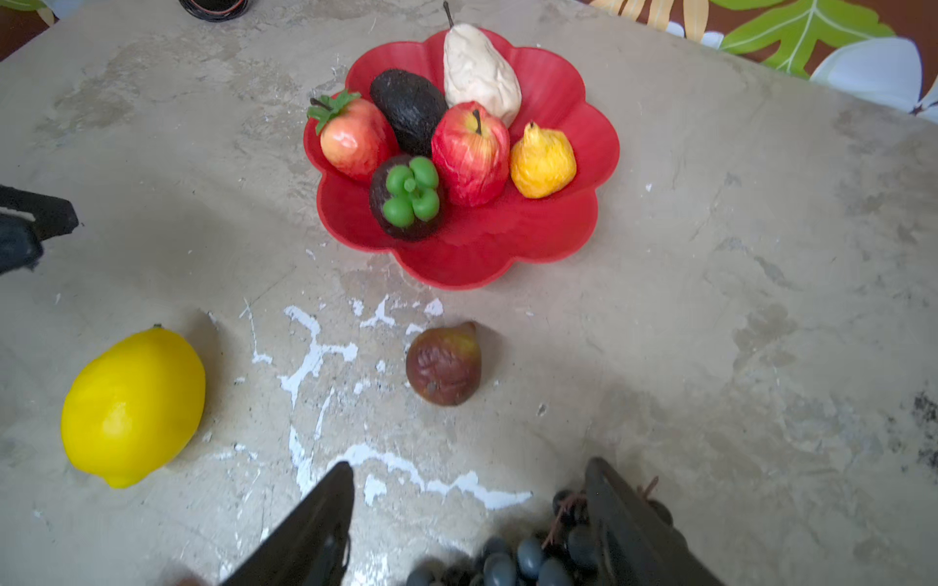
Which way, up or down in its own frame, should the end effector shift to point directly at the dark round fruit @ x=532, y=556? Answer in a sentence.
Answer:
For pointing at the dark round fruit @ x=532, y=556, the required vertical shift in the gripper's frame is down.
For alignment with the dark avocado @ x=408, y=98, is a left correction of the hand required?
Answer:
yes
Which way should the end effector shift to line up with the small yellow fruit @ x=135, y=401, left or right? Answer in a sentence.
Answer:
To line up with the small yellow fruit @ x=135, y=401, the gripper must shift left.
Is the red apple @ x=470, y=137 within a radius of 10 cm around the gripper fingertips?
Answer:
no
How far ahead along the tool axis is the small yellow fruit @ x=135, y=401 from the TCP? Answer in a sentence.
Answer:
To be level with the small yellow fruit @ x=135, y=401, the gripper must still advance 86 mm.
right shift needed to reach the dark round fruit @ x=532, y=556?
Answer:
yes
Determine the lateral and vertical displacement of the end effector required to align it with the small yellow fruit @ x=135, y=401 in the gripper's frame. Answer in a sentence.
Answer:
Aligning the claw with the small yellow fruit @ x=135, y=401 in the tool frame takes 193 mm left and 53 mm down.
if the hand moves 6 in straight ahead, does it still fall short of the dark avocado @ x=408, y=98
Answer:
yes
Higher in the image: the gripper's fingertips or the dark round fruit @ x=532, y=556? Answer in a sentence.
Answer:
In the image, the gripper's fingertips appear higher than the dark round fruit @ x=532, y=556.
